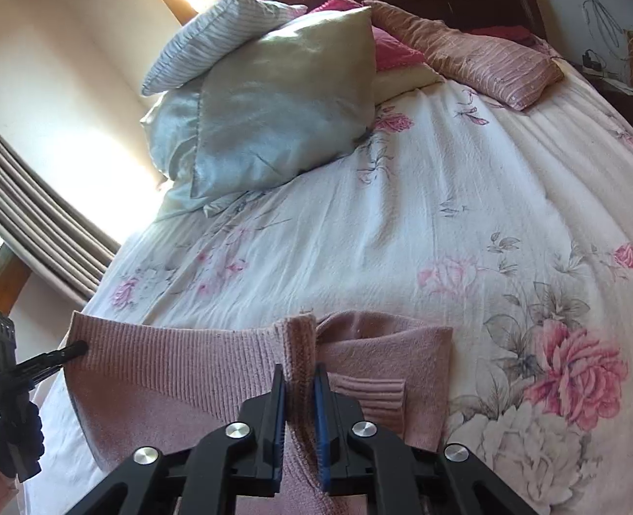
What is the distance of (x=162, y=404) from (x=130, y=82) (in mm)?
2166

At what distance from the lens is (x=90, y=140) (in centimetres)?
123.3

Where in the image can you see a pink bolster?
(484, 65)

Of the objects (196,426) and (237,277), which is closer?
(196,426)

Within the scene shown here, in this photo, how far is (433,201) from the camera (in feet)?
1.381

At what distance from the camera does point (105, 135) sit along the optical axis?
52.44 inches

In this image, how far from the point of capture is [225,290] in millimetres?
477

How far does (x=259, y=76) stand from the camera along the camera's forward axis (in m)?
0.567

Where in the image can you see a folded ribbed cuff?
[372, 392]

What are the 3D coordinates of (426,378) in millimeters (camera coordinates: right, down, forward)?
(98, 102, 234)

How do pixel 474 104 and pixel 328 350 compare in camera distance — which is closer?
pixel 328 350

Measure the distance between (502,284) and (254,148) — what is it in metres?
0.529

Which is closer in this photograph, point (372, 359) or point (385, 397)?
point (385, 397)

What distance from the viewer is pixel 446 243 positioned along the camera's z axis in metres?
0.350

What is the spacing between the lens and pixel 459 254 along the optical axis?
1.083ft

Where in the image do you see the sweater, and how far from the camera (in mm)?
[387, 348], 267 mm

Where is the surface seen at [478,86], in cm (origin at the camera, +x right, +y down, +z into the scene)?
(40.4, -43.9, 58.0)

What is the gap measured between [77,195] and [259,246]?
1280 millimetres

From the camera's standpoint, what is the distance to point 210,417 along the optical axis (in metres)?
0.166

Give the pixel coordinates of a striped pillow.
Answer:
(211, 31)

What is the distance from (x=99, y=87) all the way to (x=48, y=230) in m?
1.041
